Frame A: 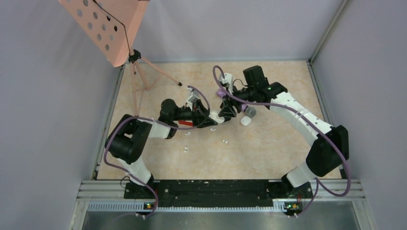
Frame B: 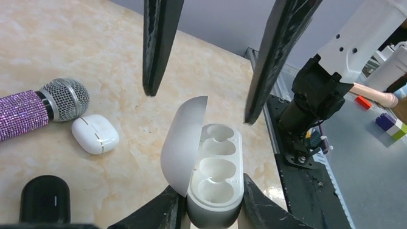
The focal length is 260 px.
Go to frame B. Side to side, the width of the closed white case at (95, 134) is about 4.4 cm.
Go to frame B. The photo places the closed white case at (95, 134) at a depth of 30.5 cm.
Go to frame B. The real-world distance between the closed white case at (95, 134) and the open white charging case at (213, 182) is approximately 23.8 cm.
